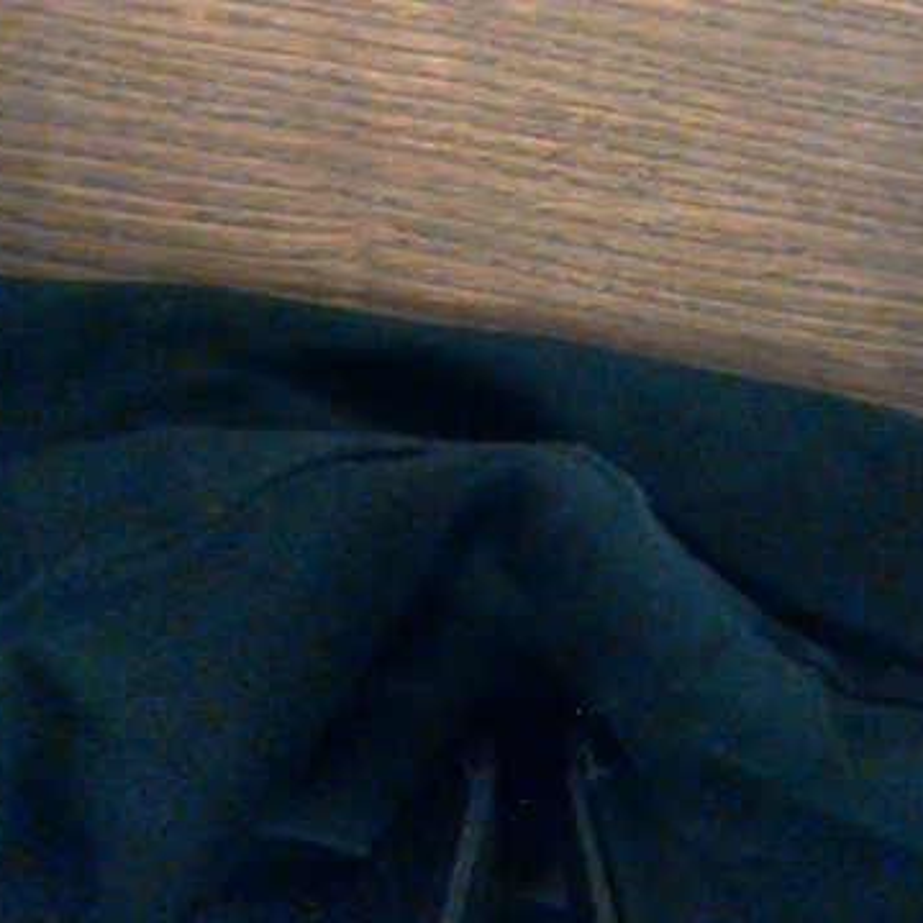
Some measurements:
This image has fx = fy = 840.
Query: Does the direction the gripper faces take it within 3 cm of the black garment at (x=185, y=549)? True or false?
Result: False.
